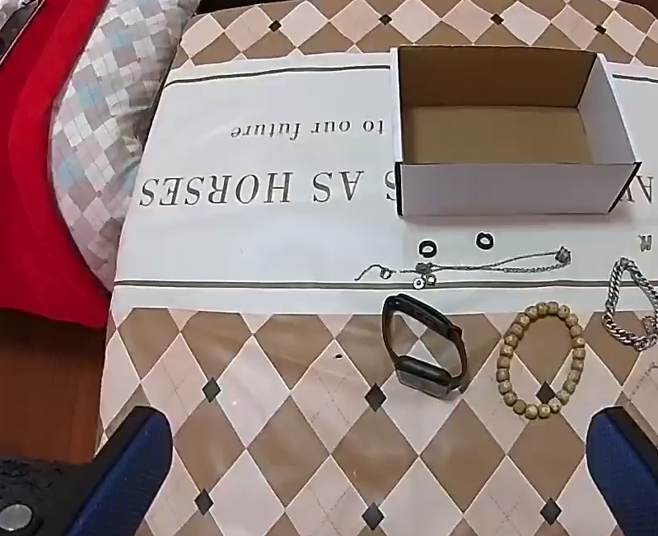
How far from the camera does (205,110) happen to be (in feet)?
1.564

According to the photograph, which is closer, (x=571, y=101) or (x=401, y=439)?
(x=401, y=439)

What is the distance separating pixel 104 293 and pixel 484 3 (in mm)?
570

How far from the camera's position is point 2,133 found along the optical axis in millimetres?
453

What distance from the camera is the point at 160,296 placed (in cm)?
39.9

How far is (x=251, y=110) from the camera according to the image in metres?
0.466

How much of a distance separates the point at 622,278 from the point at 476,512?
0.211 meters

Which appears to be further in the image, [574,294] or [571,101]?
[571,101]

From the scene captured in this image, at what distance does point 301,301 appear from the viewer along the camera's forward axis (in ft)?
1.251

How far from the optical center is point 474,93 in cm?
41.8

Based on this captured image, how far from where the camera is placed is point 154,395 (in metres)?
0.367

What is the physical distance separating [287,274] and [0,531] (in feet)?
1.091

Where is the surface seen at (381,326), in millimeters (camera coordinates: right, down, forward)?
(37, 42, 355)

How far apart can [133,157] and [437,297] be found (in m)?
0.355

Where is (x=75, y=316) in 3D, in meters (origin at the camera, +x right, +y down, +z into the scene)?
(-0.362, 0.068, 0.653)

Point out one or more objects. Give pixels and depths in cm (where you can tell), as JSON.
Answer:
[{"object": "black smart band", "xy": [424, 346]}, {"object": "wooden bead bracelet", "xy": [540, 359]}, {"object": "cloth-covered table", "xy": [290, 444], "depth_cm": 34.0}, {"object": "chunky silver chain bracelet", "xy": [633, 303]}, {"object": "thin silver necklace", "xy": [488, 268]}]

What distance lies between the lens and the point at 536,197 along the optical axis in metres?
0.360

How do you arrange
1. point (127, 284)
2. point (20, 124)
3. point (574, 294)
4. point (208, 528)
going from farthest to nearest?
point (20, 124)
point (127, 284)
point (574, 294)
point (208, 528)
